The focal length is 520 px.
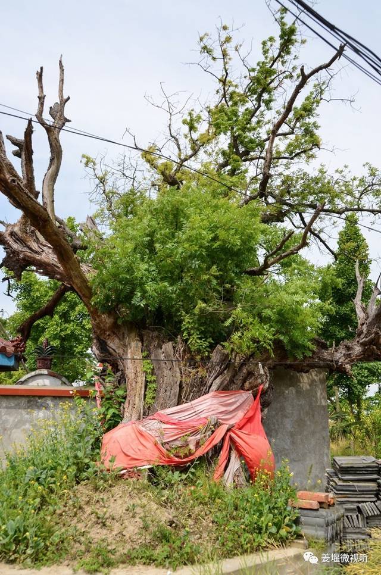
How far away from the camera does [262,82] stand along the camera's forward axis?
16250mm

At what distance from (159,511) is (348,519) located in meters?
3.57

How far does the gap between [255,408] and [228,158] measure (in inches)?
405

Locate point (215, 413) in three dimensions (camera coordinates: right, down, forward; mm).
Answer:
(393, 2001, 8320)

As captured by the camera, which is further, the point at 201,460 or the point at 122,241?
the point at 122,241

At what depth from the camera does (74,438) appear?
7715mm

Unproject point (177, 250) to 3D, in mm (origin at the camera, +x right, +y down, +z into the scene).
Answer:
(-216, -617, 8820)

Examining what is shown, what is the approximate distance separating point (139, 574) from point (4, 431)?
4642mm

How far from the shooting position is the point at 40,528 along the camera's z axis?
19.5 feet

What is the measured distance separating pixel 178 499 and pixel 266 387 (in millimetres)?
2926

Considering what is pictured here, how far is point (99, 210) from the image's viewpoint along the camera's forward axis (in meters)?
15.8

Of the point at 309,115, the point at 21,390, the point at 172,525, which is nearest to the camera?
the point at 172,525

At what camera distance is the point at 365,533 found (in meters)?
8.09

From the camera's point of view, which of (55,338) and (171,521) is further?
(55,338)

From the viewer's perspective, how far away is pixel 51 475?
700 cm

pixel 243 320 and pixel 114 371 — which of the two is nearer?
pixel 243 320

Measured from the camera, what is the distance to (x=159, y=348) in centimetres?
949

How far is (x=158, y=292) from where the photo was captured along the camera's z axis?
29.4ft

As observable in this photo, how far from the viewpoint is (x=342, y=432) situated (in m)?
17.7

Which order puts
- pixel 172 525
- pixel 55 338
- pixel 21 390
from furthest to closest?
pixel 55 338, pixel 21 390, pixel 172 525

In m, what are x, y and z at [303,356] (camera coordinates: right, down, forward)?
(2.23, 1.37, 10.34)

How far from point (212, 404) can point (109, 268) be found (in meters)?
2.95

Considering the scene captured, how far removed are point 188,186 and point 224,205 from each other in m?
1.33
